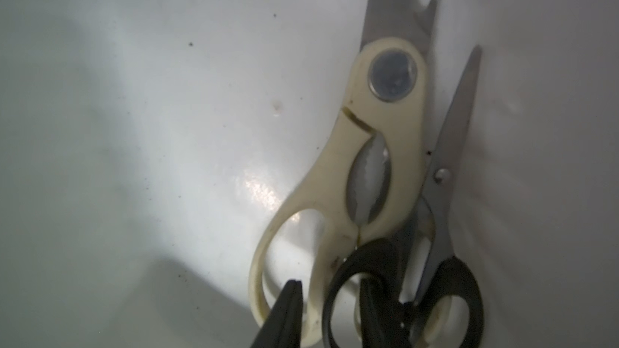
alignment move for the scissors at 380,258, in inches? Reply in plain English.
0.9 inches to the right and 0.6 inches up to line up with the scissors at 380,258.
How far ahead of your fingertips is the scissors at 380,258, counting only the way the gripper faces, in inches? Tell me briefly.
0.2 inches from the fingertips.
